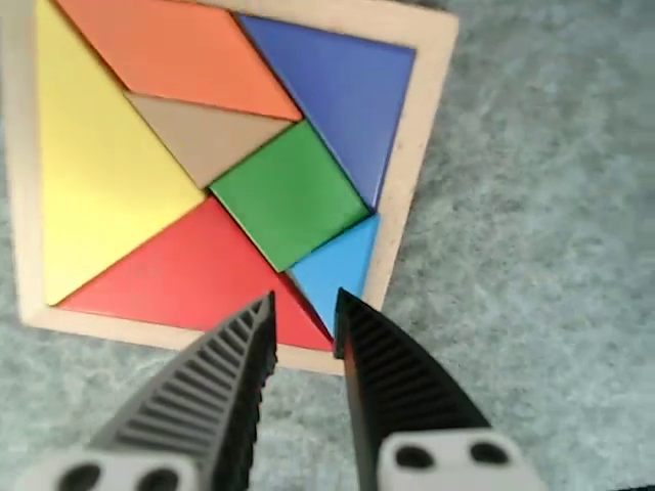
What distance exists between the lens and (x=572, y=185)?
14.3 cm

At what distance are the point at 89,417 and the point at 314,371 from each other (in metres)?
0.104

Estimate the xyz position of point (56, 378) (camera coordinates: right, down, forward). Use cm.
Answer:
(-10.4, 5.5, 18.7)

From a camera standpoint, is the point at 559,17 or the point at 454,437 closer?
the point at 454,437

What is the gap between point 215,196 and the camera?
0.136 m

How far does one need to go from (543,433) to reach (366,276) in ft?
0.328

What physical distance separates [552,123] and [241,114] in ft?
0.290

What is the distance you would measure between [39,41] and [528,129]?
0.442 feet

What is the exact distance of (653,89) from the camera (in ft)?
0.430

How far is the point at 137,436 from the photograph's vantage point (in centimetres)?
7.9

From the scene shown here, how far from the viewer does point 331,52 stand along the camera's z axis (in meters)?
0.121

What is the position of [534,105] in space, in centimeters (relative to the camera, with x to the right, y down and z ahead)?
(6.1, -3.8, 13.2)

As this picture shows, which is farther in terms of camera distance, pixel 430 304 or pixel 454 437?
pixel 430 304

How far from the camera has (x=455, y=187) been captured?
0.466ft

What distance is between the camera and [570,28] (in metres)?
0.123

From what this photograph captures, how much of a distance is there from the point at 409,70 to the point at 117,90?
0.078m

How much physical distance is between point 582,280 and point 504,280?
0.026 m

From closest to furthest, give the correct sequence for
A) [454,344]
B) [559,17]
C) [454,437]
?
1. [454,437]
2. [559,17]
3. [454,344]

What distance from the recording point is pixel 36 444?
0.204m

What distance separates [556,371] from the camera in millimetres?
169

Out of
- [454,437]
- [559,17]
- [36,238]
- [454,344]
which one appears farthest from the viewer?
[454,344]

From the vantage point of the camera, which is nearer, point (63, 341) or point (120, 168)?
point (120, 168)

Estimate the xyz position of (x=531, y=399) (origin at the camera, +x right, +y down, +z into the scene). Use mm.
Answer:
(80, 59, 174)
